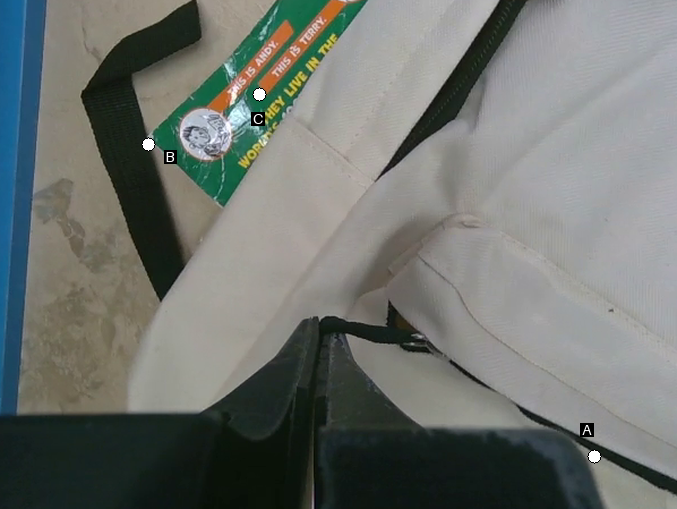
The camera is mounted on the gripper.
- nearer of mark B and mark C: mark C
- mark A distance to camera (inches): 7.7
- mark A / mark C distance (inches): 8.6
